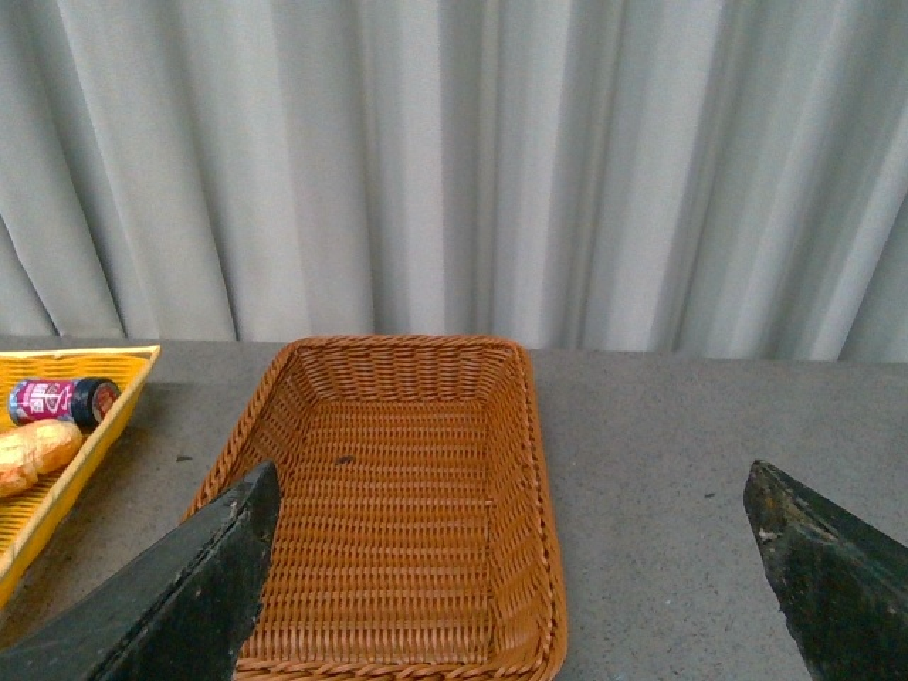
- fingertips to the yellow basket at (36, 528) along approach axis (centimeters): 20.3
- side shift to align with the yellow basket at (36, 528) (centimeters; positive means right): -30.6
